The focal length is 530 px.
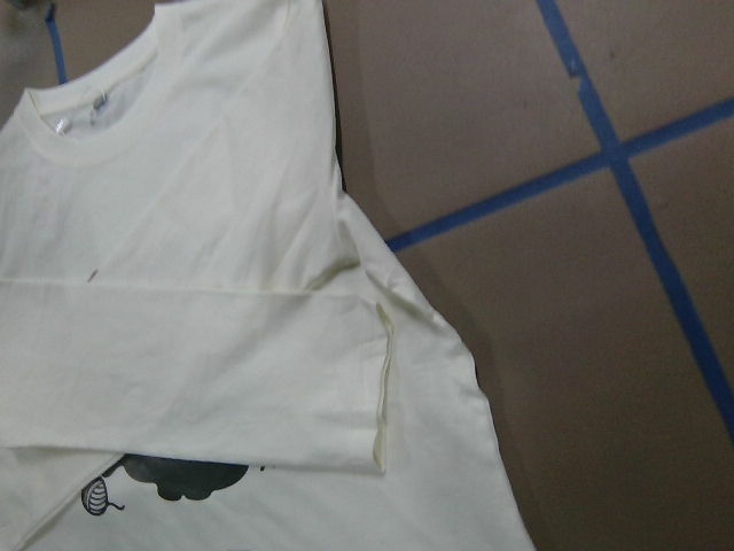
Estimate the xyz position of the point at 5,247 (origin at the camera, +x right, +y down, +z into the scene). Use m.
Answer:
(-0.345, -0.025, 0.502)

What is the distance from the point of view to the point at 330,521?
347 millimetres

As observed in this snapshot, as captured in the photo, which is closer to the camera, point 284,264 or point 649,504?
point 649,504

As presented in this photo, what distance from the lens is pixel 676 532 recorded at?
0.899ft

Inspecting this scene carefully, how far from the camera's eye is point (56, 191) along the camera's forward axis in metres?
0.481

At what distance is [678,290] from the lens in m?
0.284

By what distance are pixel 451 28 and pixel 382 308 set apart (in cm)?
19.0

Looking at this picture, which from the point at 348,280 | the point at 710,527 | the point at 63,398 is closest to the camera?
the point at 710,527

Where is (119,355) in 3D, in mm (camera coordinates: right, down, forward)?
(-202, 66, 431)

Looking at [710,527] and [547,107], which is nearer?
[710,527]

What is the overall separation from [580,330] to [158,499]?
0.328 metres

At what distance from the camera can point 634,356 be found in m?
0.289

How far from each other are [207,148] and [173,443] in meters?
0.228

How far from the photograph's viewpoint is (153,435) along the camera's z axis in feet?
1.340

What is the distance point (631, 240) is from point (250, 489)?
0.295 meters

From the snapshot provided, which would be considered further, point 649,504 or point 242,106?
point 242,106

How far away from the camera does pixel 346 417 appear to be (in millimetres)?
343

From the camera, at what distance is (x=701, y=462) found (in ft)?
0.895

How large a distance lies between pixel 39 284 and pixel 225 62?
0.261 meters

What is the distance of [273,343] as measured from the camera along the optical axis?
37.4cm

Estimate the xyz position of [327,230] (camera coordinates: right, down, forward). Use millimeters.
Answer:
(-28, -30, 366)

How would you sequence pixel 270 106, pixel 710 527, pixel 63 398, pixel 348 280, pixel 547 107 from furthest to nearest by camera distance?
pixel 63 398
pixel 270 106
pixel 348 280
pixel 547 107
pixel 710 527

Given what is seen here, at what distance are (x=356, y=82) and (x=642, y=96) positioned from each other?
7.22 inches
